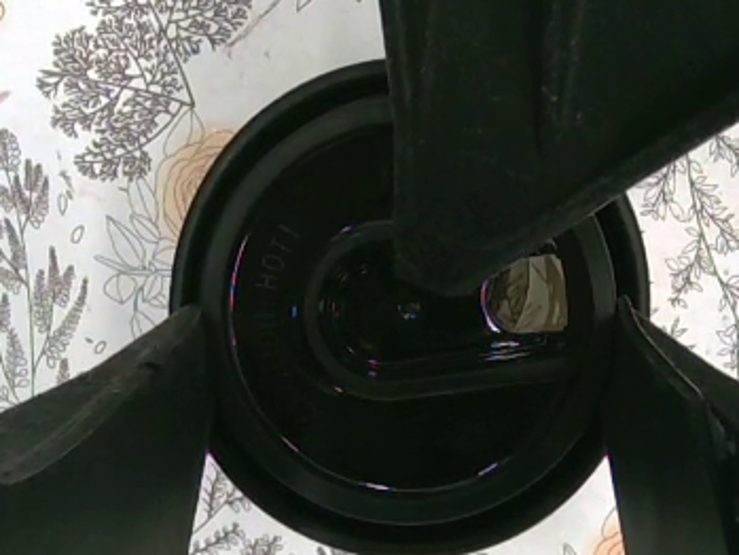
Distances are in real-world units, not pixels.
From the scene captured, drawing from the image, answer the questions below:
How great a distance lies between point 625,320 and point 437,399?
34 millimetres

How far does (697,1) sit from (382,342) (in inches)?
2.99

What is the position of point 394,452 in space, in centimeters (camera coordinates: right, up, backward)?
(0.5, -3.0, -14.6)

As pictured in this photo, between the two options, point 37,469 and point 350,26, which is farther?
point 350,26

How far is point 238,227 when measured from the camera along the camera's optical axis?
0.138m

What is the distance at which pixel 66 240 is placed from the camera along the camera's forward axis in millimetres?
255

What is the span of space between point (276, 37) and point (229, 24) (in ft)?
0.048

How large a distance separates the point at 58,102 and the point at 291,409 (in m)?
0.153

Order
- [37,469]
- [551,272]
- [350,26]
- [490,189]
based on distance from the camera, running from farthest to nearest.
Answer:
[350,26] → [551,272] → [490,189] → [37,469]

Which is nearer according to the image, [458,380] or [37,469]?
[37,469]

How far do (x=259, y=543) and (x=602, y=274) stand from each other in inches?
6.41

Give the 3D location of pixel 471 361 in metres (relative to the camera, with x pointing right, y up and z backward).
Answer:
(0.017, -0.014, -0.141)

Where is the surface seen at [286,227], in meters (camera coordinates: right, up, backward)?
(-0.013, 0.008, -0.138)

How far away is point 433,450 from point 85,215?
0.152 m

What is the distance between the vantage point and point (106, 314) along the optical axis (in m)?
0.256

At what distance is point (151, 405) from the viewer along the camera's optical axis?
0.114 m

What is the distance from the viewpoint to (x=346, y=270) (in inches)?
5.50

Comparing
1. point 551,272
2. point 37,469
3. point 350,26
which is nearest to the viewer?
point 37,469

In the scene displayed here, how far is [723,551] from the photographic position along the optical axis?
9.0cm

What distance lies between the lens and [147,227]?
0.829ft

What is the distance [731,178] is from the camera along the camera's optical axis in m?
0.236

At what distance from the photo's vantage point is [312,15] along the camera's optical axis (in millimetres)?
243

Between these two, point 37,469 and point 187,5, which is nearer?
point 37,469
